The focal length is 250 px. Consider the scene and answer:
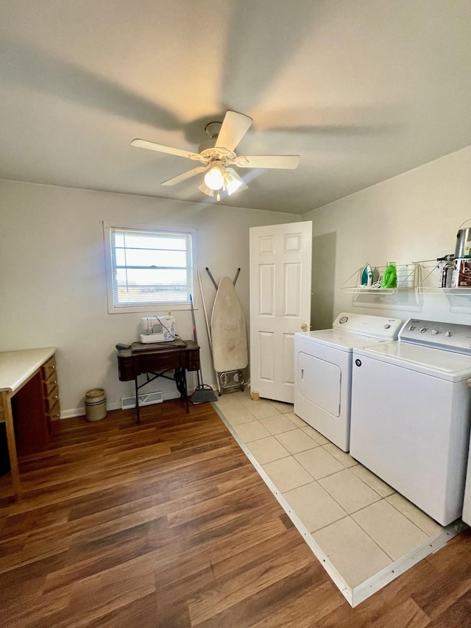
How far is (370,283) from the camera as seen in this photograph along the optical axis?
2.45 metres

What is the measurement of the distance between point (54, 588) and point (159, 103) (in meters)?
2.49

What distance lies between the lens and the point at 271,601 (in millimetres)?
1100

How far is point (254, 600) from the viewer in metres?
1.10

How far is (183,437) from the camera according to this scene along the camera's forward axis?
2.33 m

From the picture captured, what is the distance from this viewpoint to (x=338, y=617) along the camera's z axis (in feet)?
3.43

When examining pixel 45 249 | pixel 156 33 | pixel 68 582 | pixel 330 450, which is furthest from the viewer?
pixel 45 249

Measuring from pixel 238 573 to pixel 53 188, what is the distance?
3391 mm

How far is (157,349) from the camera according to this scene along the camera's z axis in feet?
8.64

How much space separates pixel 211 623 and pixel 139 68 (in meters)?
2.45

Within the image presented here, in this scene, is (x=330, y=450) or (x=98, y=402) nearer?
(x=330, y=450)

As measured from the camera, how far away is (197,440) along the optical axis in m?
2.28

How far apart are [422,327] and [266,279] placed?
1.55 metres

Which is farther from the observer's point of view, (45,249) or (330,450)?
(45,249)

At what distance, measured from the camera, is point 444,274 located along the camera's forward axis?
1837 mm

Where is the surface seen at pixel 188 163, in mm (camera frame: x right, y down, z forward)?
(-397, -1254, 2059)

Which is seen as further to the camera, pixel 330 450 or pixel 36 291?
pixel 36 291

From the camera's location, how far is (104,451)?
2.15m

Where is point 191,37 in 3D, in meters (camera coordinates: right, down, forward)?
(-0.18, -1.11, 0.99)

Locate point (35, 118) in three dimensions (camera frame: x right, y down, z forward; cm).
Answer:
(-119, -117, 147)

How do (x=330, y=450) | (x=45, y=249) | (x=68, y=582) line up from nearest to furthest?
(x=68, y=582) → (x=330, y=450) → (x=45, y=249)

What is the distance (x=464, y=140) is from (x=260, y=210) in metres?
2.10

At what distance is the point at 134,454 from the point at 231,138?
8.00 feet
